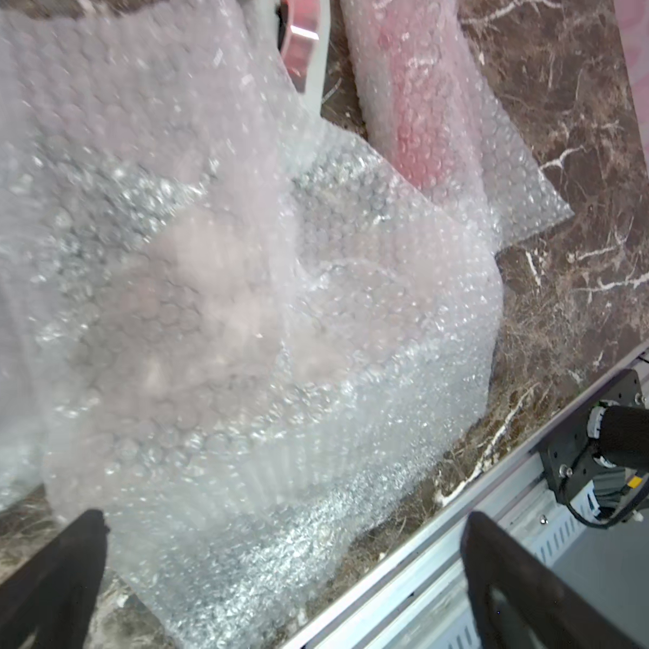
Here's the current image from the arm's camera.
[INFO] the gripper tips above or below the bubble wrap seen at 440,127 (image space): Below
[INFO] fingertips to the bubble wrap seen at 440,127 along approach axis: 22.7 centimetres
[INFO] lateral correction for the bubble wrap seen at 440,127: Right
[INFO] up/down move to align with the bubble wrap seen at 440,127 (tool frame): 8.8 centimetres up
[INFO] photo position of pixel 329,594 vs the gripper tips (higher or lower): Lower
